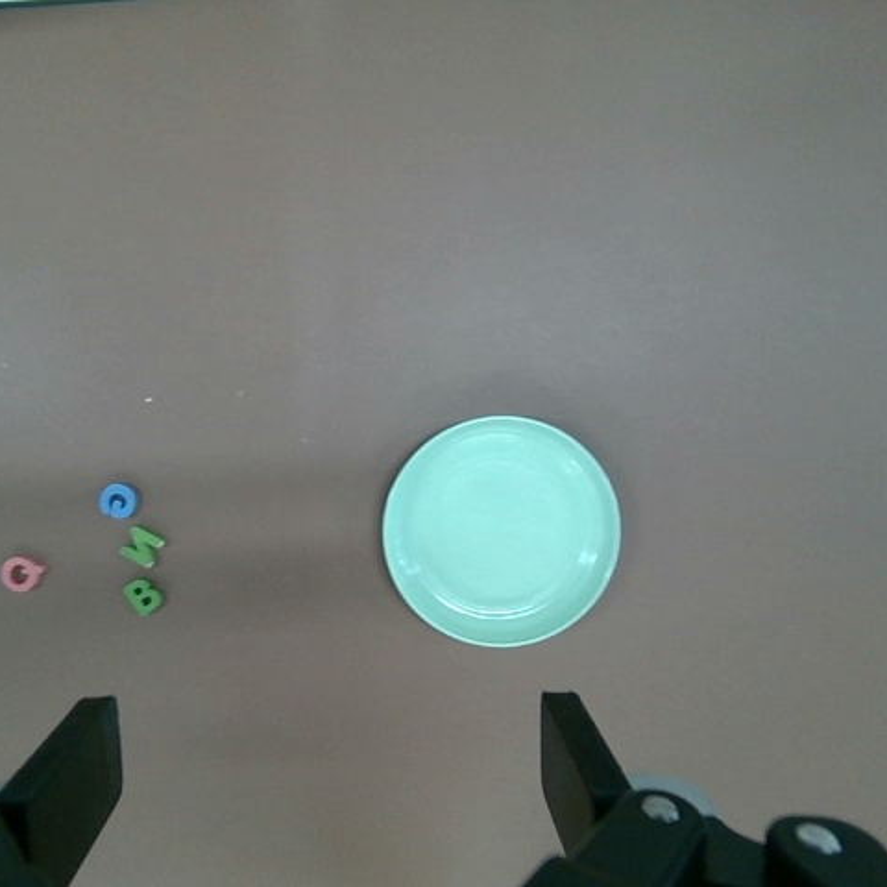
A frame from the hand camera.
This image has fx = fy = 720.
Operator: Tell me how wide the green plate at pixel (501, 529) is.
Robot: 20.1 cm
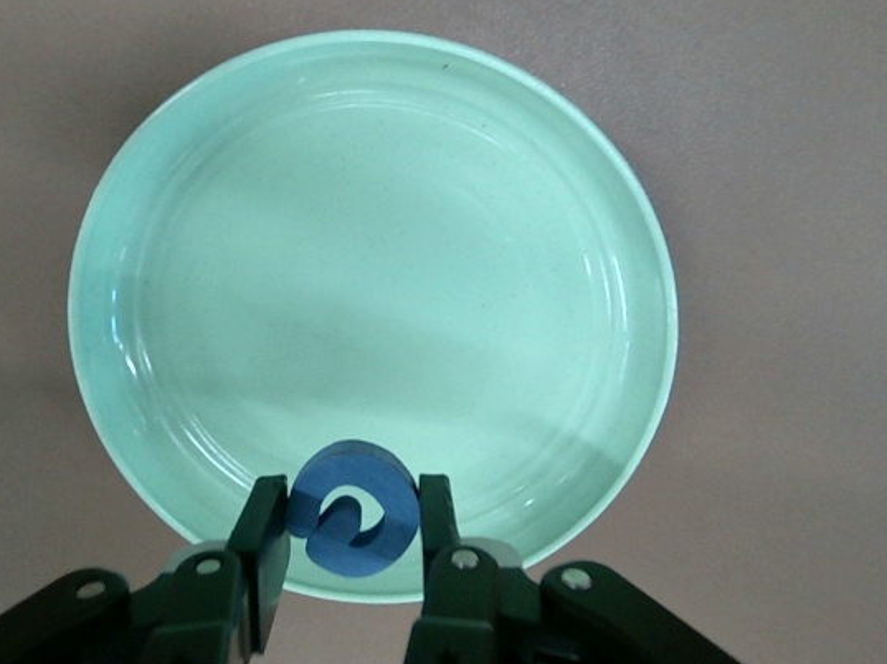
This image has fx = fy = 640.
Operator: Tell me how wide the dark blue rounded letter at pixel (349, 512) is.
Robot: 3.1 cm
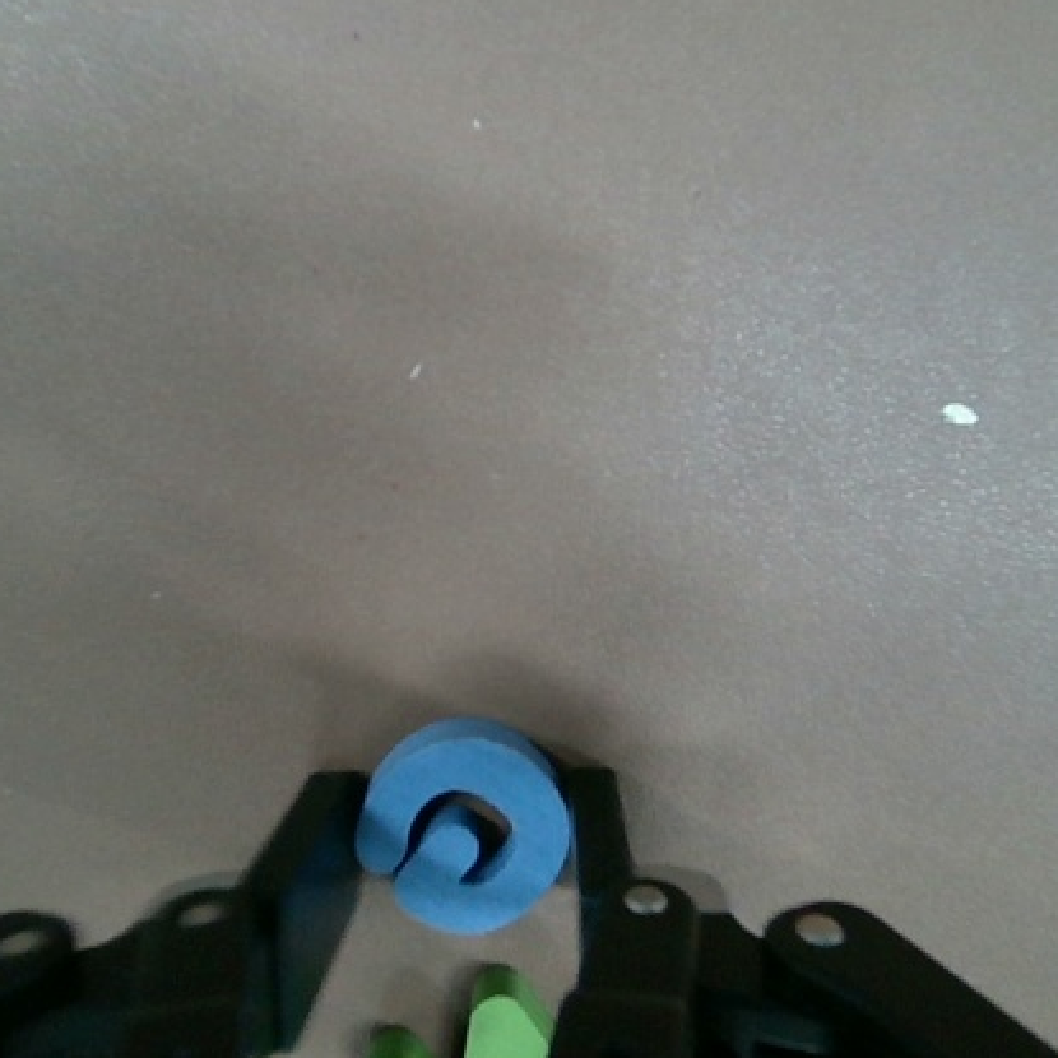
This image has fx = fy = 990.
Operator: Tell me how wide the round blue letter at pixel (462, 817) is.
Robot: 3.2 cm
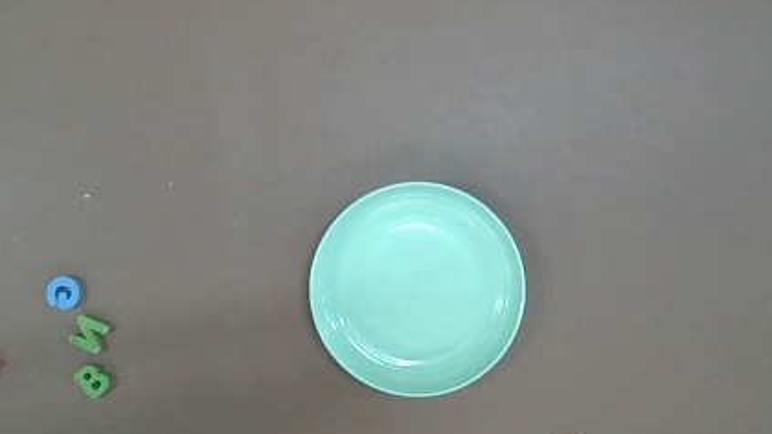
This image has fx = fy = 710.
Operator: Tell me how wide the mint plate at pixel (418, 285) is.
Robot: 19.8 cm
